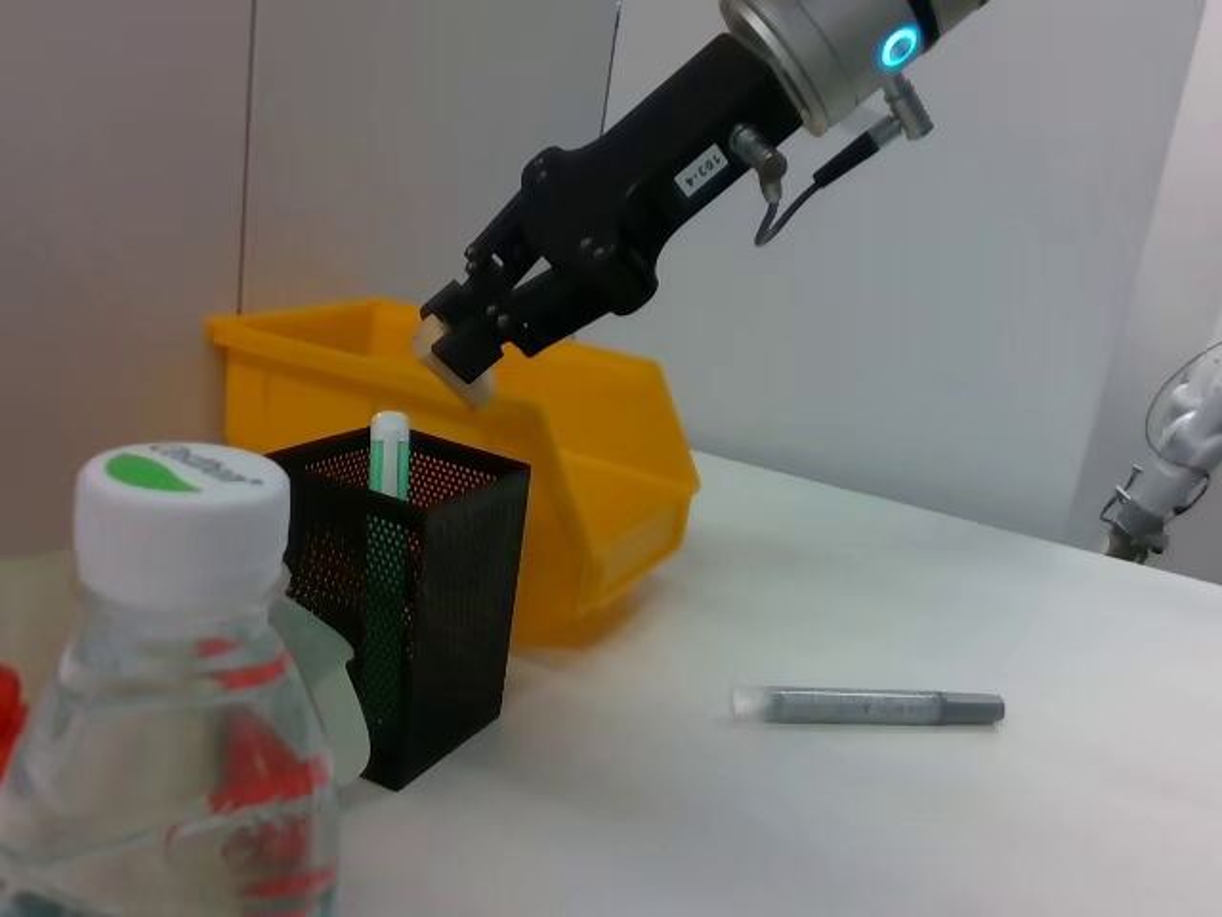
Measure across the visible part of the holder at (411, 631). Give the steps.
True size ≈ 11.8 cm
Edge pixels: (397, 446), (439, 758)
Size in pixels = sqrt((439 - 397)^2 + (758 - 446)^2) = 315 px
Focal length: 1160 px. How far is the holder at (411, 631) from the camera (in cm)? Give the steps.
Distance from the camera = focal length * true size / size in pixels = 1160 * 11.8 / 315 = 43.5 cm
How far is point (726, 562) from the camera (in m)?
0.690
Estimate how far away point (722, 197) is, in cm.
89.5
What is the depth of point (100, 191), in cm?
48.5
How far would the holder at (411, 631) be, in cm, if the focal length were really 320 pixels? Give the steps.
Distance from the camera = focal length * true size / size in pixels = 320 * 11.8 / 315 = 12.0 cm
